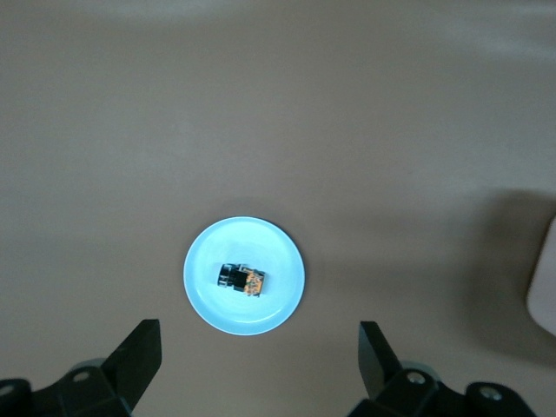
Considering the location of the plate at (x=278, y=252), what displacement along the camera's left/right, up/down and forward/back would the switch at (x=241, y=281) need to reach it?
5.4 cm right, 4.1 cm up, 2.1 cm forward
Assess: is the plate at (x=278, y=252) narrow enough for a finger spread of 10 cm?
no
